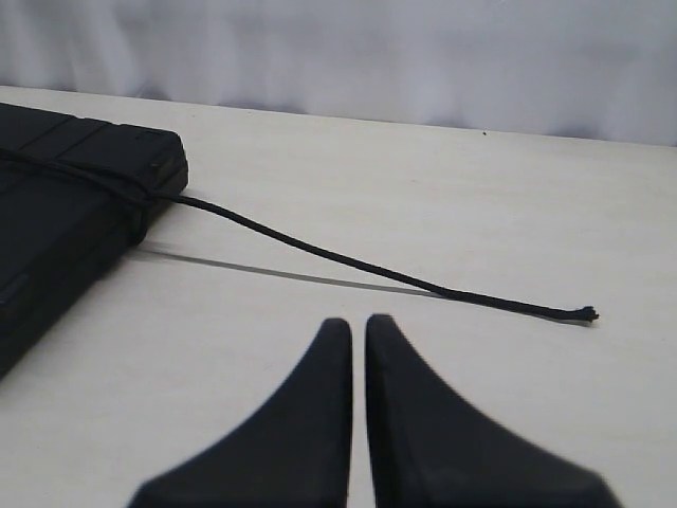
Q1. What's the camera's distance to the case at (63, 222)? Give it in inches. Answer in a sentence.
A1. The camera sees the case at (63, 222) at a depth of 14.6 in.

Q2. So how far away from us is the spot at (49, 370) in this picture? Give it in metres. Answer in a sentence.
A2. Seen from the camera, the spot at (49, 370) lies at a depth of 0.336 m.

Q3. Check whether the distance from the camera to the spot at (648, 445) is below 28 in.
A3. yes

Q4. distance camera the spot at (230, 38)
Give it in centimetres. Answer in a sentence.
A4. The z-distance from the camera to the spot at (230, 38) is 67.9 cm.

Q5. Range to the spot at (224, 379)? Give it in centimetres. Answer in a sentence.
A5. In camera coordinates, the spot at (224, 379) has a depth of 33.9 cm.

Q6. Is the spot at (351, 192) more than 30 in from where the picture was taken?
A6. no

